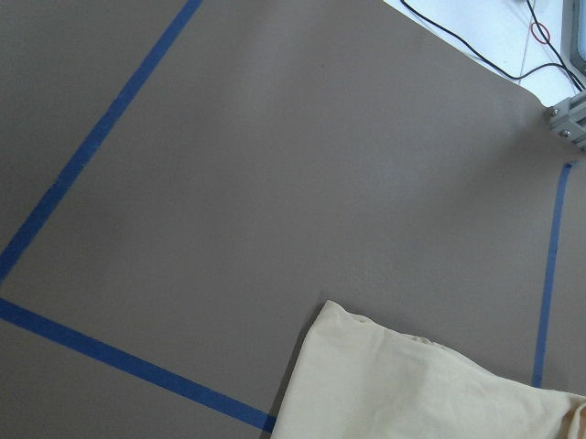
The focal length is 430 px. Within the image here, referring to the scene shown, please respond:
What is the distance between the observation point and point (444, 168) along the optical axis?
39.3 cm

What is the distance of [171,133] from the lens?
12.30 inches

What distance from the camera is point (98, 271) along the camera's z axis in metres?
0.27

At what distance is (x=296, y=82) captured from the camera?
36.4cm

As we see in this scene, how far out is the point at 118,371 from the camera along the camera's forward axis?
25.6cm

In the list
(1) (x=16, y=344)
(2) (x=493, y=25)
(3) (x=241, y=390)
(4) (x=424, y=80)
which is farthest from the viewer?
(2) (x=493, y=25)

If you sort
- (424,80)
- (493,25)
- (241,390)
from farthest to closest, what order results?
1. (493,25)
2. (424,80)
3. (241,390)

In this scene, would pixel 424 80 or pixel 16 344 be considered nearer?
pixel 16 344

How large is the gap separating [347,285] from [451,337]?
0.10 metres

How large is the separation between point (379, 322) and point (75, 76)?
285mm

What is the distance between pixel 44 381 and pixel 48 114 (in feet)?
0.56

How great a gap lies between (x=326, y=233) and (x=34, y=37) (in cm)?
25.2

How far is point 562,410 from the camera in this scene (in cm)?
34.7

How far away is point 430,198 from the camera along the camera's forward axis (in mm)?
377

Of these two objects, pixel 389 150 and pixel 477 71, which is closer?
pixel 389 150

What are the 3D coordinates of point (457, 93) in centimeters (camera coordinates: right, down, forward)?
(16.5, -12.9, 42.8)

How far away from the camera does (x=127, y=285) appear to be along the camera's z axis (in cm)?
27.2

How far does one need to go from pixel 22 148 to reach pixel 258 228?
0.16m

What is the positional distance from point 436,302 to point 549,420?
0.419 feet

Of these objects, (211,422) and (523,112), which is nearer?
(211,422)

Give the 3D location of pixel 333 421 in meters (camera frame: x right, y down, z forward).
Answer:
(0.028, 0.137, 0.292)

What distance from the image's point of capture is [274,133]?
0.34 meters

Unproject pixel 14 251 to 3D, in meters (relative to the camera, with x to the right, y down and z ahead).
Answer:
(-0.168, 0.017, 0.256)
